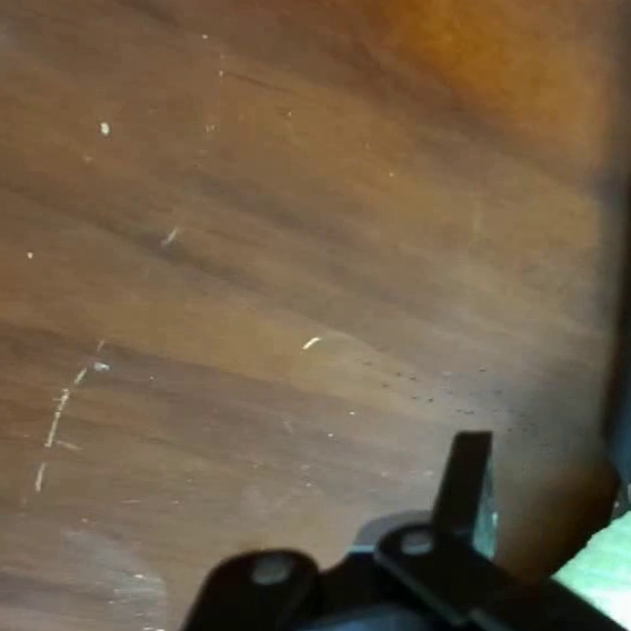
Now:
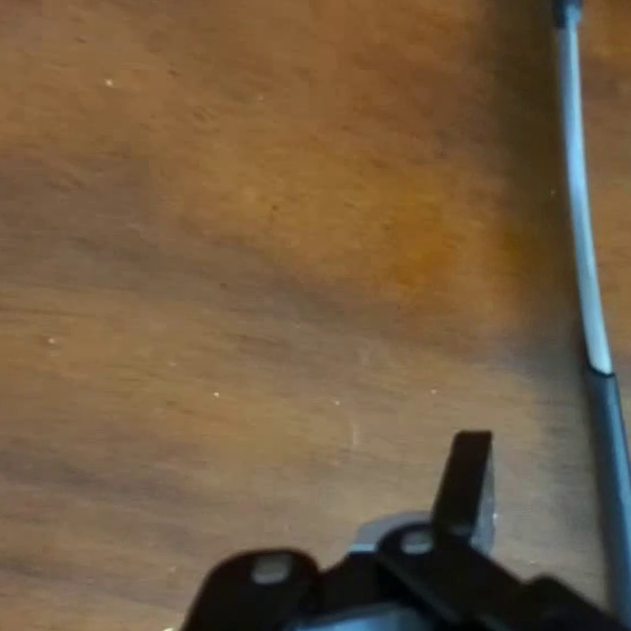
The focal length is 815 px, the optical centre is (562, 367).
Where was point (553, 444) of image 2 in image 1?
[603, 251]
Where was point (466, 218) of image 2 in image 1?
[585, 83]
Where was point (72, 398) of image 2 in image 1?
[293, 158]
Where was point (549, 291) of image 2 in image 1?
[626, 144]
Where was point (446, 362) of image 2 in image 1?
[548, 181]
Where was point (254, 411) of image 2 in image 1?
[414, 191]
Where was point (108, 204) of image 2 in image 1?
[354, 26]
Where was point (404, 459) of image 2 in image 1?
[504, 244]
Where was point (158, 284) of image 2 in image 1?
[372, 89]
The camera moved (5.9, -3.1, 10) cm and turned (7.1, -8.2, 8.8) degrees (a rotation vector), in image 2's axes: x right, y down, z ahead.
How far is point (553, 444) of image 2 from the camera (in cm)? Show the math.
Same point in image 1: (603, 251)
Lens distortion: small
Corrected for the turn = (603, 251) rotated by (-7.1, 8.2, -8.8) degrees = (709, 338)
Disparity in x = 709 − 553 = 156 px
Pixels from centre = 709 − 562 = 147 px
Depth = (focal length × move right − pixels from centre × move ahead) / disparity = (815 × 5.9 − 147 × 10) / 156 = (4808.5 − 1470) / 156 = 3338.5 / 156 = 21.4 cm
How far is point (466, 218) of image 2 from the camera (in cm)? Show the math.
Same point in image 1: (585, 83)
Lens distortion: small
Corrected for the turn = (585, 83) rotated by (-7.1, 8.2, -8.8) degrees = (664, 181)
Disparity in x = 664 − 466 = 198 px
Pixels from centre = 664 − 562 = 102 px
Depth = (focal length × move right − pixels from centre × move ahead) / disparity = (815 × 5.9 − 102 × 10) / 198 = (4808.5 − 1020) / 198 = 3788.5 / 198 = 19.1 cm
